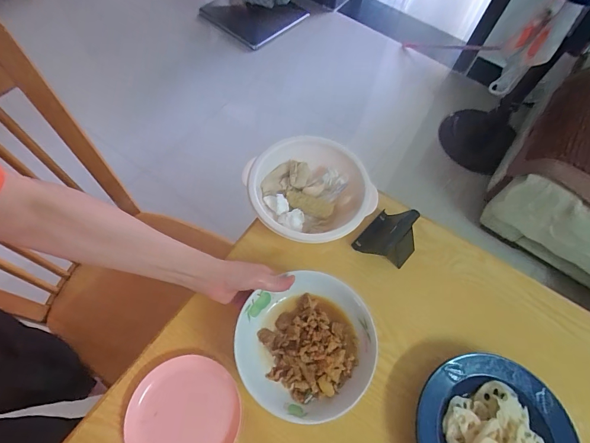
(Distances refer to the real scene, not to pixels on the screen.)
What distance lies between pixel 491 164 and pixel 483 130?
0.209 m

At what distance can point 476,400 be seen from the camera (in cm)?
46.8

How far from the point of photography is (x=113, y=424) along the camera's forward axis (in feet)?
1.480

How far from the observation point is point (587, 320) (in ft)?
1.763

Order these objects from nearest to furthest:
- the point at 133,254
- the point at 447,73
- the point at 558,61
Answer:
the point at 133,254, the point at 558,61, the point at 447,73

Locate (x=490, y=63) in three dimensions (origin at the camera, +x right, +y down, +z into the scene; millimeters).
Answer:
(960, -777, 1640)

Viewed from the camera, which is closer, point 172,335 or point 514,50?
point 172,335

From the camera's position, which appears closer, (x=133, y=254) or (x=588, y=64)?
(x=133, y=254)

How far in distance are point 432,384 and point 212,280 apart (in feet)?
1.090

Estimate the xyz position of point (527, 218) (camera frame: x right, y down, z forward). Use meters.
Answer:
(0.816, -0.009, 1.175)

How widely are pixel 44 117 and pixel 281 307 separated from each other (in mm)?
598

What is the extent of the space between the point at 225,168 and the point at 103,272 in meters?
0.875

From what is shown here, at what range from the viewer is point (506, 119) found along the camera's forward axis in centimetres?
165.4

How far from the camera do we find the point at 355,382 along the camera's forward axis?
0.430 metres

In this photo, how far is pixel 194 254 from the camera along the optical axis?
42.8cm

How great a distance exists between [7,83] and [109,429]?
594mm

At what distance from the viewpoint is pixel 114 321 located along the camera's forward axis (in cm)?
90.8

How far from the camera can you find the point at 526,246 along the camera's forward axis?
4.290 feet

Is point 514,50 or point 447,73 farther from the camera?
point 447,73

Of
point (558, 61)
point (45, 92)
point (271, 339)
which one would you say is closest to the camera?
point (271, 339)

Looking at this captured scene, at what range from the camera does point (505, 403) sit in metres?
0.453

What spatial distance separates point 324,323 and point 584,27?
1300 millimetres

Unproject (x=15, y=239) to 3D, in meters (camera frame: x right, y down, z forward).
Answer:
(-0.285, 0.018, 0.342)
